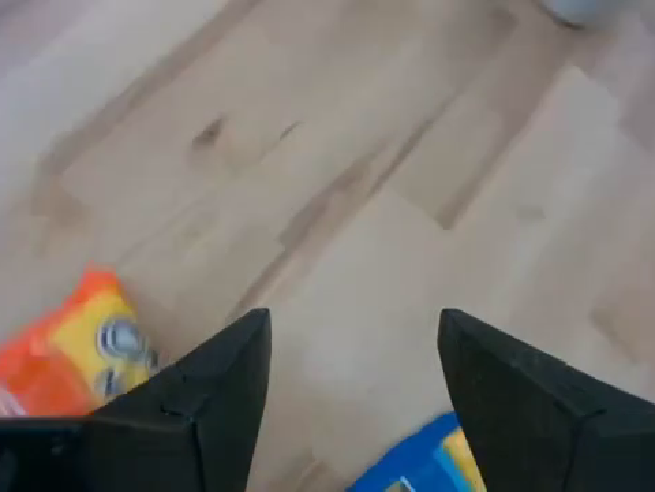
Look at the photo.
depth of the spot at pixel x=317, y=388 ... 19.8 cm
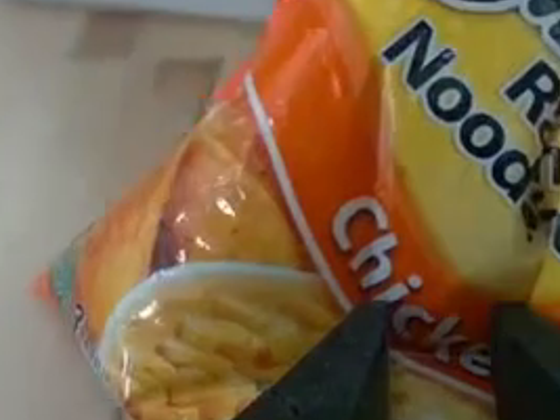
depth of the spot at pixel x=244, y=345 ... 9.8 cm
